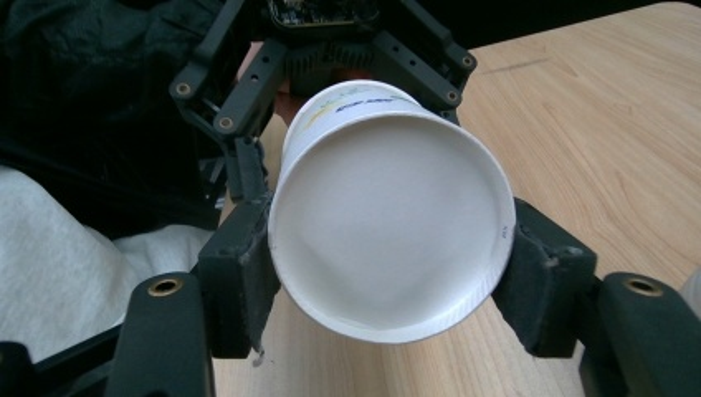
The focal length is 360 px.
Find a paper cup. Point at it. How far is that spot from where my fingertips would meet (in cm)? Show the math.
Where the fingertips would meet: pixel (378, 219), depth: about 11.2 cm
Paper cup: pixel (392, 212), depth: about 7.8 cm
Ahead = object depth - fingertip depth = 7.8 - 11.2 = -3.4 cm
Right of the fingertips: about 0.1 cm
Down from the fingertips: about -0.3 cm
Distance = sqrt(ahead^2 + right^2 + down^2) = sqrt((-3.4)^2 + 0.1^2 + (-0.3)^2) = 3.4 cm
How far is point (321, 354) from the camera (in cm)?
23.8
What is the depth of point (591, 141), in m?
0.323
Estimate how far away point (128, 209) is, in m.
0.335
